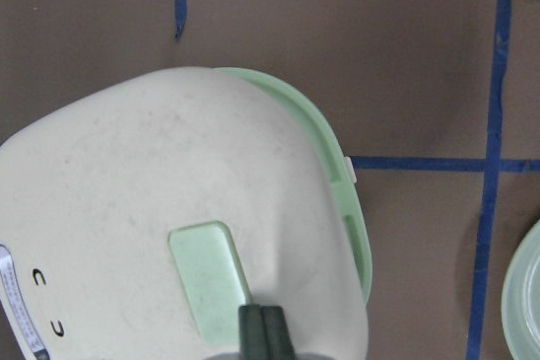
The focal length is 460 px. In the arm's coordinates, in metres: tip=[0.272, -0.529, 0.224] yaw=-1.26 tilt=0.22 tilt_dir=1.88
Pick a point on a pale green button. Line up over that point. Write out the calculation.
Pale green button: pixel (211, 278)
Where the gripper would land: (300, 212)
Error right in the image ~ -0.024 m
Error up in the image ~ 0.012 m, ignoring height (the point only appears below the landing spot because of the viewpoint)
Image right, in the arm's axes = (cos(yaw), sin(yaw)) = (cos(-1.26), sin(-1.26)) = (0.306, -0.952)
Image up, in the arm's axes = (-sin(yaw), cos(yaw)) = (0.952, 0.306)
Move = error right * image right + error up * image up = -0.024 * (0.306, -0.952) + 0.012 * (0.952, 0.306) = (0.004, 0.027) m
New position = tip + move = (0.272, -0.529) + (0.004, 0.027) = (0.276, -0.502) m
Length of the move = sqrt(0.004**2 + 0.027**2) = 0.027 m
Lined up before the move (within 0.02 m)? 0.027 >= 0.02, so no
